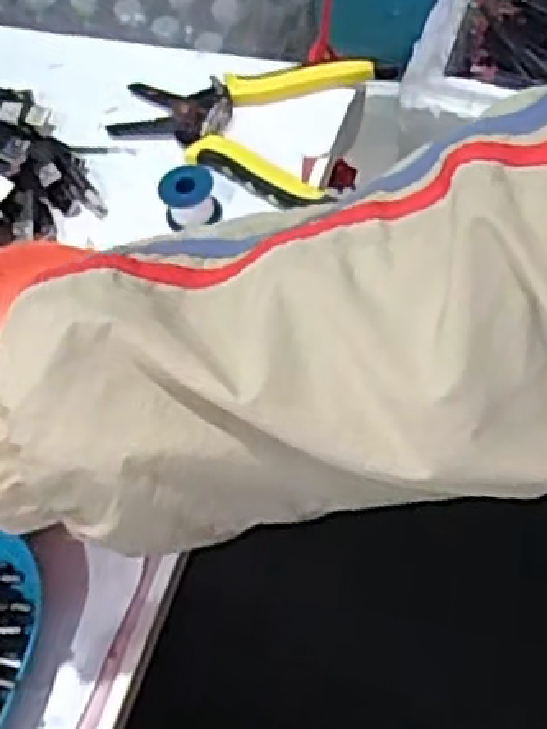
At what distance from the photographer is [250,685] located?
1.676 feet

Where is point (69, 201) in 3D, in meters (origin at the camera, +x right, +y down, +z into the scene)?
(-0.113, -0.091, 0.584)

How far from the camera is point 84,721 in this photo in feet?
1.455

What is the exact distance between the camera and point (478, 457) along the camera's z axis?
1.133 feet

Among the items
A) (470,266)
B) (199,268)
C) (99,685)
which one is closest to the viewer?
(470,266)

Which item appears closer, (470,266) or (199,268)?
(470,266)

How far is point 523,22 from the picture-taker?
2.190 feet

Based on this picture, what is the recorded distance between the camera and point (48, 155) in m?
0.596

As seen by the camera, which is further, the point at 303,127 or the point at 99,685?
the point at 303,127

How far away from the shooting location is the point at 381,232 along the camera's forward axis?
1.198ft

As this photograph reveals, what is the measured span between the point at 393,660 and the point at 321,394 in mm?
195

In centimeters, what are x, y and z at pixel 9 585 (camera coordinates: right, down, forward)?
(-10.9, 8.9, 46.1)

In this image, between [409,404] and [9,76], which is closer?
[409,404]

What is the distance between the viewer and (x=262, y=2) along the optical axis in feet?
3.708

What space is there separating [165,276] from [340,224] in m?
0.066

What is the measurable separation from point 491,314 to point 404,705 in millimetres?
228

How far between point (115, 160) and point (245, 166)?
0.265 ft

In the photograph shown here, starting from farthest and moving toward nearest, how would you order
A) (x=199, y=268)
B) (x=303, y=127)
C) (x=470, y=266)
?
(x=303, y=127), (x=199, y=268), (x=470, y=266)

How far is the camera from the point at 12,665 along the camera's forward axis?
43.5 centimetres

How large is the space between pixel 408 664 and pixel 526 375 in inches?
7.77

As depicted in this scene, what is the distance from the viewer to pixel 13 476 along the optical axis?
1.182 feet

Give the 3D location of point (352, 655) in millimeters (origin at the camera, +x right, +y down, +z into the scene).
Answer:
(35, 126, 497)

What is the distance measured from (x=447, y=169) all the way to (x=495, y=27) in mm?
350
